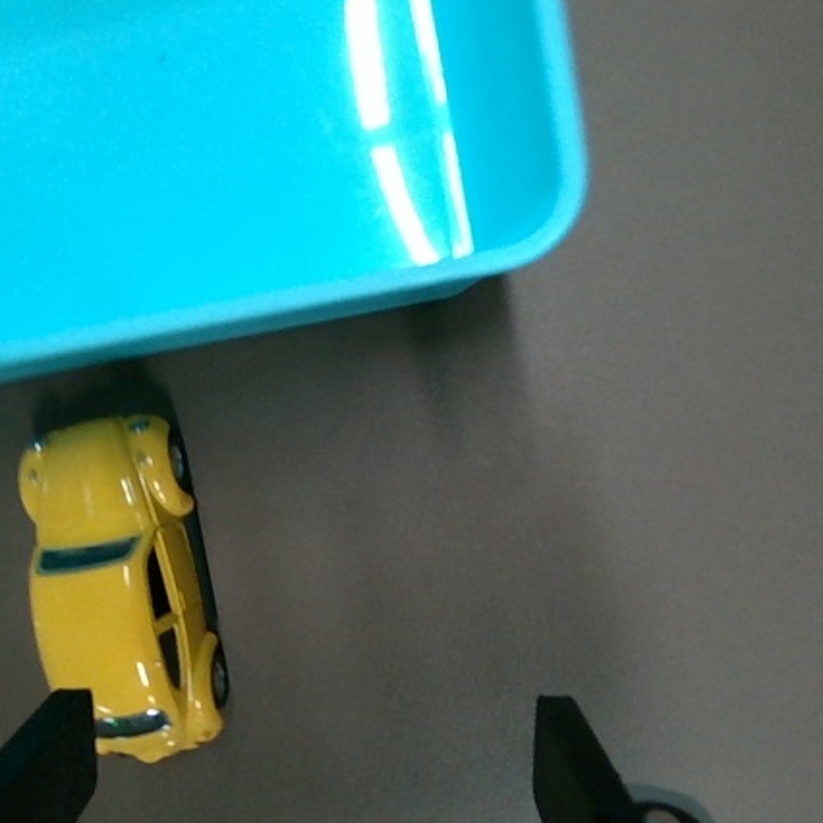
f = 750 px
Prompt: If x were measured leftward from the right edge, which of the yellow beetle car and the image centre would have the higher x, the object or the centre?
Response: The object.

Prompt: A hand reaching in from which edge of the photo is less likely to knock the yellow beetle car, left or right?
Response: Right.

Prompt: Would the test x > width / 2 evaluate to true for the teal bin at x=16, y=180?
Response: No.

